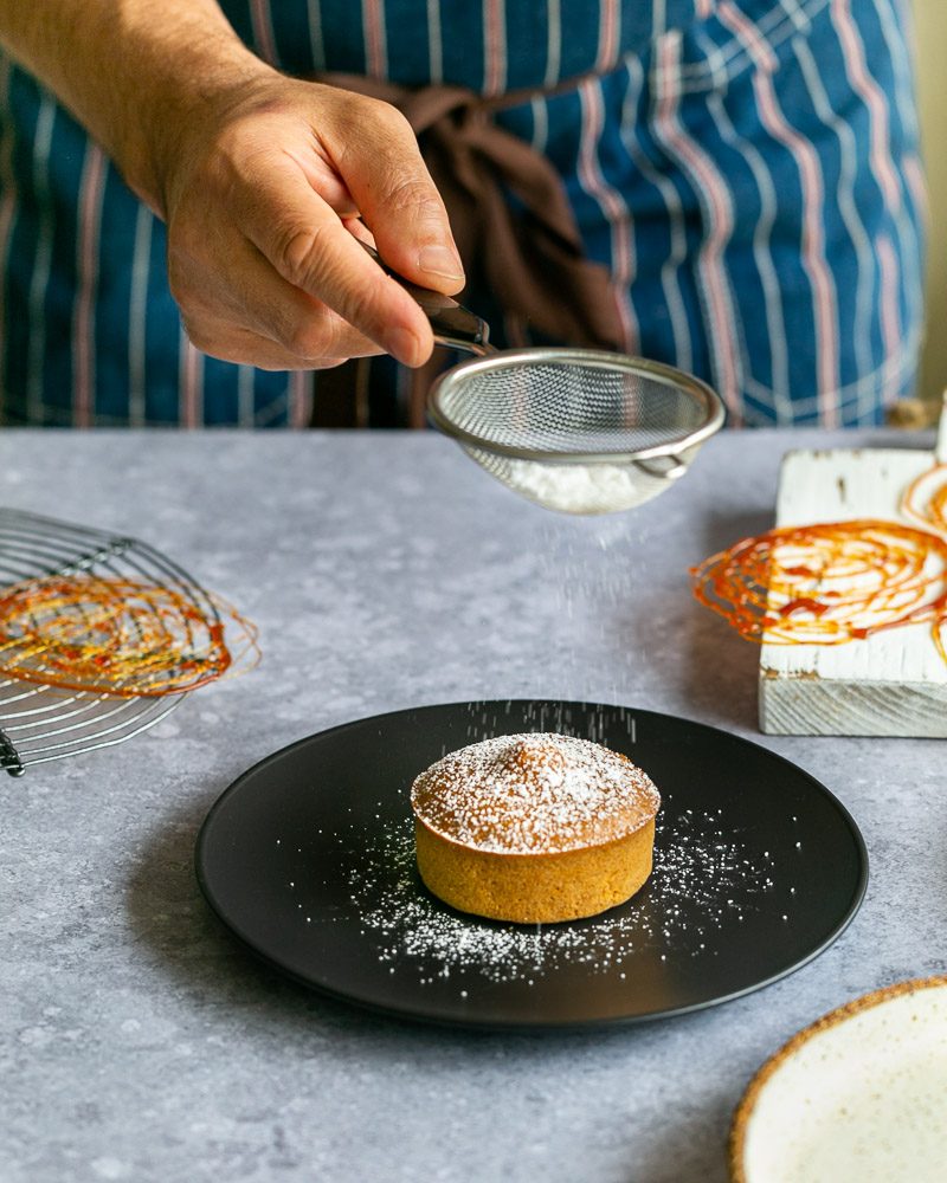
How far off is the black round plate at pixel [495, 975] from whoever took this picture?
Roughly 64.8 cm from the viewpoint.
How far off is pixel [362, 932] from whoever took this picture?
Roughly 66.6 cm from the viewpoint.
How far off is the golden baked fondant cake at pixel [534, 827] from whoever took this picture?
Roughly 68.9 cm from the viewpoint.
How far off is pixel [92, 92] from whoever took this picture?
Roughly 94.0 cm from the viewpoint.
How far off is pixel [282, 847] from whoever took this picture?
Roughly 71.0 cm from the viewpoint.
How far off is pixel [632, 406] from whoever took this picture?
Roughly 83.0 cm from the viewpoint.
